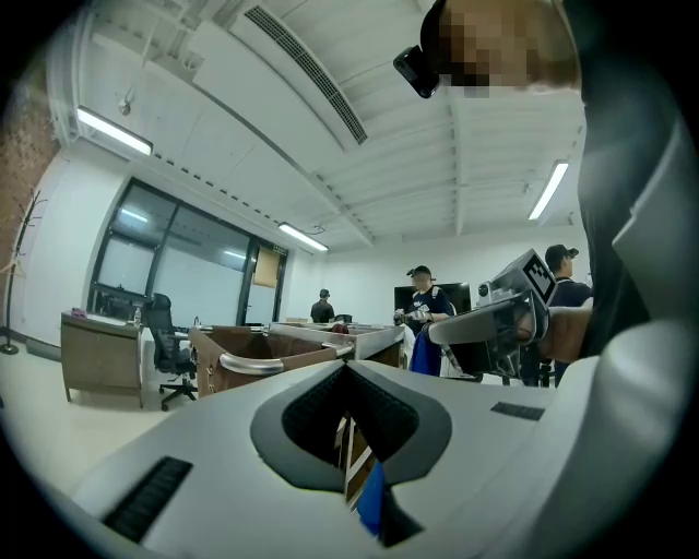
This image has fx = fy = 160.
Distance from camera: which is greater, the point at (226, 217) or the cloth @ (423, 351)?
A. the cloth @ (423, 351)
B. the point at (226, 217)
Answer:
B. the point at (226, 217)
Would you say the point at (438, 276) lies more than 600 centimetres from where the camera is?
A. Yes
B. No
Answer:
B. No
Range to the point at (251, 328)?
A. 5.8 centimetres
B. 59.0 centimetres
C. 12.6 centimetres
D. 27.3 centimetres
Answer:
B. 59.0 centimetres
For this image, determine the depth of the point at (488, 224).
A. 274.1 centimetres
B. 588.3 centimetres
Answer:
A. 274.1 centimetres
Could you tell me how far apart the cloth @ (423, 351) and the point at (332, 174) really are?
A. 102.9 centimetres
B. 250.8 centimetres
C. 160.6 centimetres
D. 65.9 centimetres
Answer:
B. 250.8 centimetres
